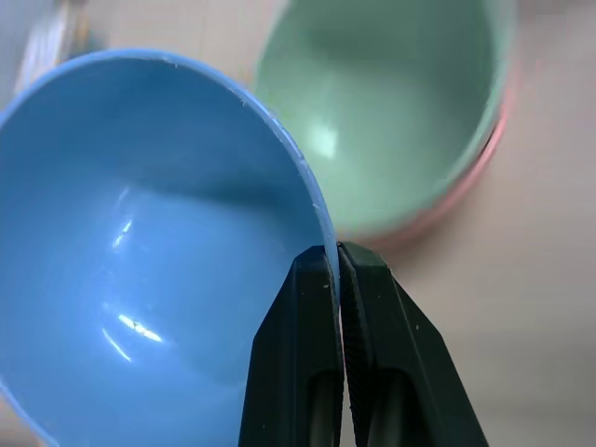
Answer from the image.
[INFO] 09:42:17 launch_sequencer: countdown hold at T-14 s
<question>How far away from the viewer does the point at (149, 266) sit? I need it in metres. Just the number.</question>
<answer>0.148</answer>
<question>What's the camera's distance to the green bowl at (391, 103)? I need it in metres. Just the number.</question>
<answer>0.222</answer>
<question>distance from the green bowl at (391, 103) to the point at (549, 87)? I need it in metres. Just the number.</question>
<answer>0.082</answer>
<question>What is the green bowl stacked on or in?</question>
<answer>A pink or reddish dish.</answer>
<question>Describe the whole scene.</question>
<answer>A black gripper is pinching the rim of a shiny blue bowl close to the camera. Behind it, a pale green bowl sits with a pinkish dish on a light-coloured surface. The background is out of focus, with some indistinct things in the top left corner.</answer>
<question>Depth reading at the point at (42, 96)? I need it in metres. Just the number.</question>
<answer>0.103</answer>
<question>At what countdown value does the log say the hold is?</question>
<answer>T-14 s</answer>
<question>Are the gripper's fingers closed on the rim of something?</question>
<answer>Yes, they are.</answer>
